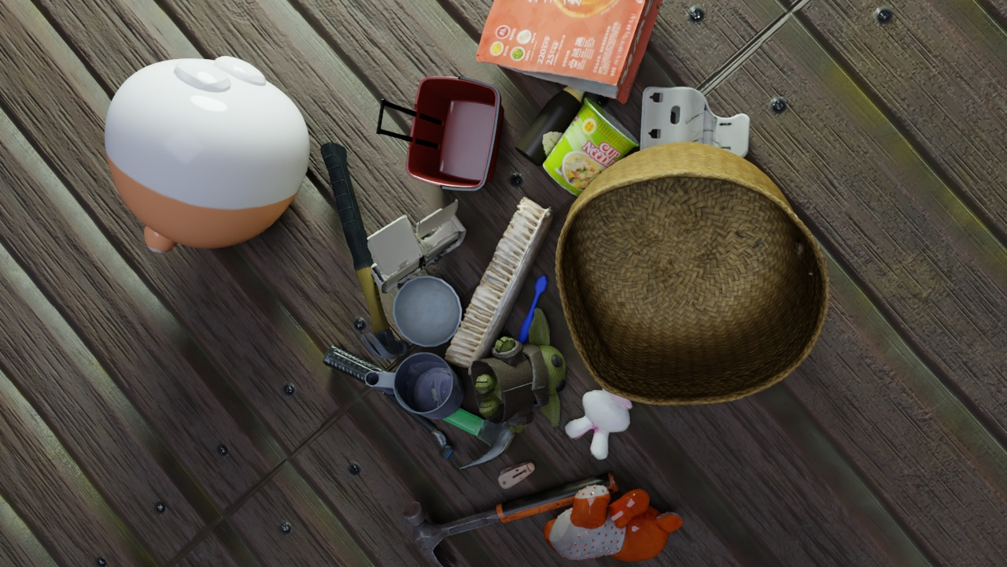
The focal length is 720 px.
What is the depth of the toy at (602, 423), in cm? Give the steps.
Edges: (629, 400), (594, 457)
Physical size parallel to the image plane ≈ 9.7 cm
Size in the image = sqrt((629 - 594)^2 + (457 - 400)^2) = 67 px
Depth = focal length * physical size / size in the image = 720 * 9.7 / 67 = 104.2 cm
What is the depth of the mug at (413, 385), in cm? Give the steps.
Edges: (370, 372), (444, 419)
Physical size parallel to the image plane ≈ 12.5 cm
Size in the image = sqrt((444 - 370)^2 + (419 - 372)^2) = 88 px
Depth = focal length * physical size / size in the image = 720 * 12.5 / 88 = 102.3 cm
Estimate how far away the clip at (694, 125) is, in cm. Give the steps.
Edges: (641, 115), (750, 124)
Physical size parallel to the image plane ≈ 14.8 cm
Size in the image = sqrt((750 - 641)^2 + (124 - 115)^2) = 109 px
Depth = focal length * physical size / size in the image = 720 * 14.8 / 109 = 97.8 cm
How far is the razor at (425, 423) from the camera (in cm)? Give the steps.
Edges: (390, 394), (448, 458)
Physical size parallel to the image plane ≈ 13.5 cm
Size in the image = sqrt((448 - 390)^2 + (458 - 394)^2) = 86 px
Depth = focal length * physical size / size in the image = 720 * 13.5 / 86 = 113.0 cm
